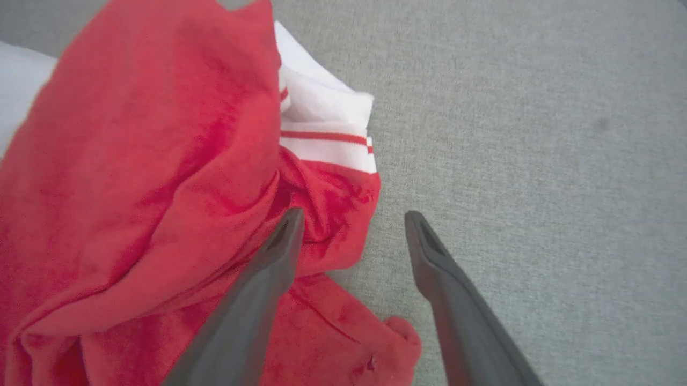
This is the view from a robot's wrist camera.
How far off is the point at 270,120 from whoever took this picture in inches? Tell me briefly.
Close to 3.9 inches.
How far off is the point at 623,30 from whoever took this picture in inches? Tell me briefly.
Close to 7.4 inches.
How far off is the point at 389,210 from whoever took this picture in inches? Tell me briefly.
Close to 5.4 inches.
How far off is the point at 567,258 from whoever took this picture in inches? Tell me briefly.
Close to 5.4 inches.
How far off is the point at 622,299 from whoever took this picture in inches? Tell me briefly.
Close to 5.3 inches.
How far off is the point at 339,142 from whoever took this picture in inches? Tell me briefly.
Close to 4.6 inches.
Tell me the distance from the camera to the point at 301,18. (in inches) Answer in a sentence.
The camera is 6.8 inches from the point at 301,18.
